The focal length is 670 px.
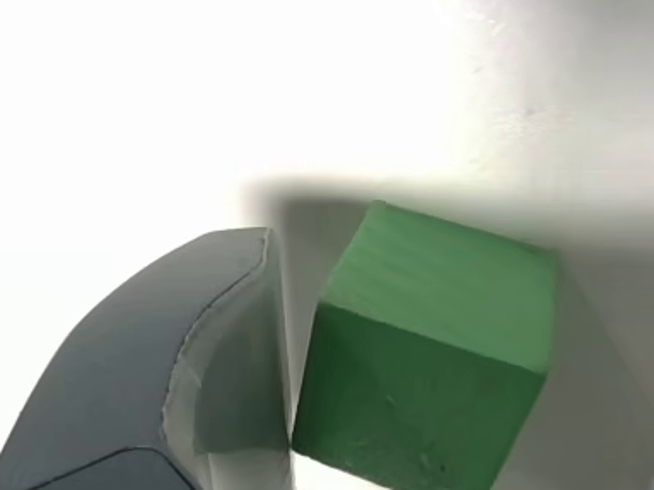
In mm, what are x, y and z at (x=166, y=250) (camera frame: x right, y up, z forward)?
(-41, -1, 169)

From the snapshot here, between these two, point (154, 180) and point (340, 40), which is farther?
point (154, 180)

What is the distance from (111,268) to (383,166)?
8.4 cm

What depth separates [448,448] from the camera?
11.9 cm

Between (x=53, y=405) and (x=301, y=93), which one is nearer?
(x=53, y=405)

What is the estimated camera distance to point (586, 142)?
0.126 metres

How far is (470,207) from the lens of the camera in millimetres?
139

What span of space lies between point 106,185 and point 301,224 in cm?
5.2

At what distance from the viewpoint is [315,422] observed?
4.86 inches

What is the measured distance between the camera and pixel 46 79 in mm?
156

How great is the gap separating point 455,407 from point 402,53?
0.065 m

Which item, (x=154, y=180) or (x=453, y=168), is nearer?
(x=453, y=168)

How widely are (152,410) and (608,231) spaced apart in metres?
0.096

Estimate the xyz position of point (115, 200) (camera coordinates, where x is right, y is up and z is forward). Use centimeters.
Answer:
(-5.4, 1.1, 16.7)

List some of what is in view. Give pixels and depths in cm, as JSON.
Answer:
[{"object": "green cube", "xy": [431, 357], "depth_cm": 11.2}]

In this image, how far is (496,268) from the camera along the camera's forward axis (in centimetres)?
12.8

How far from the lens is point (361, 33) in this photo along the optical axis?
129mm

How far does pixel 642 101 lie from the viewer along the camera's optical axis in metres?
0.120
